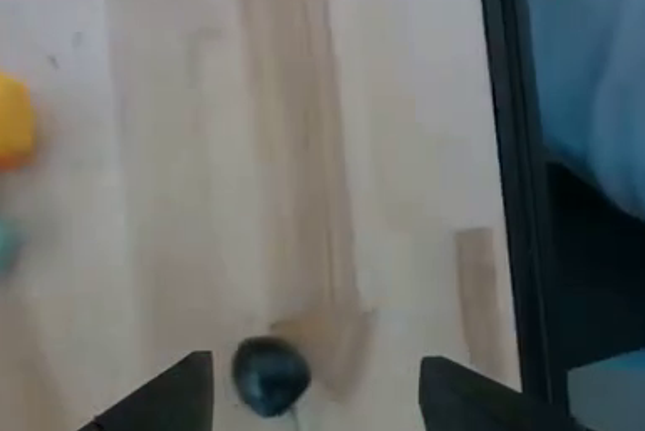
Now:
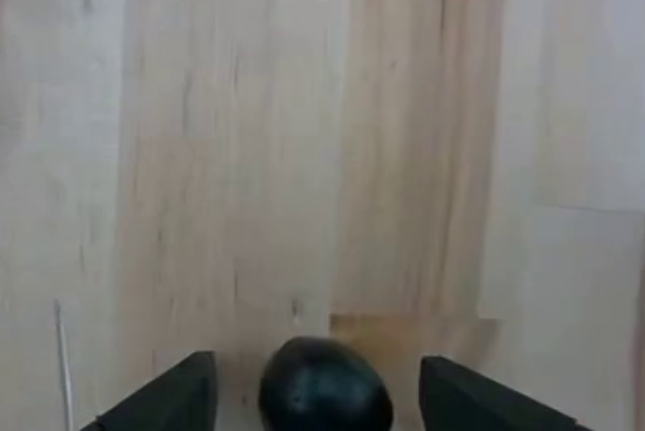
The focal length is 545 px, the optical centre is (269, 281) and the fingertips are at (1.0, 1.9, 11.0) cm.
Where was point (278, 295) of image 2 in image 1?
[236, 315]
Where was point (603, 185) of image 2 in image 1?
[423, 217]
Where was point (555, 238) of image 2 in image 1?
[399, 254]
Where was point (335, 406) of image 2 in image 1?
[276, 374]
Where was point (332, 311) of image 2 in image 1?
[269, 321]
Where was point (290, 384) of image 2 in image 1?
[249, 362]
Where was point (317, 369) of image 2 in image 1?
[262, 354]
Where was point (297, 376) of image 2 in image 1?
[250, 359]
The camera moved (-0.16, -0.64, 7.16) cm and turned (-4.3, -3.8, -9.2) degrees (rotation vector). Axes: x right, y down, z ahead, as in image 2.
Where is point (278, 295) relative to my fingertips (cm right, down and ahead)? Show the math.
Same point in image 1: (236, 315)
Lens distortion: small
Without the rotation = (236, 315) rotated by (4.3, 3.8, 9.2) degrees = (270, 271)
Parallax in y = 271 - 295 = -24 px
Pixels from centre = 271 - 281 = -10 px
Depth = (focal length * move down - pixels from centre * move ahead) / parallax = (545 * (-0.64) - (-10) * 7.16) / (-24) = (-348.8 - (-71.6)) / (-24) = -277.2 / (-24) = 11.5 cm
Right of the camera = (x - centre x) * depth / focal length = (278 - 269) * 11.5 / 545 = 0.2 cm
Down from the camera = (y - centre y) * depth / focal length = (295 - 281) * 11.5 / 545 = 0.3 cm
From the fingertips = (right, down, depth) - fingertips = (0.2, 0.3, 11.5) - (1.0, 1.9, 11.0) = (-0.8, -1.6, 0.5) cm
Would the fingertips close on that exact spot? maybe
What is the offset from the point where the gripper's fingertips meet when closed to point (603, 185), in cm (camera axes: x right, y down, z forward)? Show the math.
Same point in image 1: (423, 217)
Lens distortion: small
Without the rotation = (423, 217) rotated by (4.3, 3.8, 9.2) degrees = (476, 203)
Parallax in x = 476 - 603 = -127 px
Pixels from centre = 476 - 269 = 207 px
Depth = (focal length * move right - pixels from centre * move ahead) / parallax = (545 * (-0.16) - 207 * 7.16) / (-127) = (-87.2 - 1482.12) / (-127) = -1569.32 / (-127) = 12.4 cm
Right of the camera = (x - centre x) * depth / focal length = (603 - 269) * 12.4 / 545 = 7.6 cm
Down from the camera = (y - centre y) * depth / focal length = (185 - 281) * 12.4 / 545 = -2.2 cm
From the fingertips = (right, down, depth) - fingertips = (7.6, -2.2, 12.4) - (1.0, 1.9, 11.0) = (6.6, -4.1, 1.4) cm
Would the fingertips close on that exact spot? no
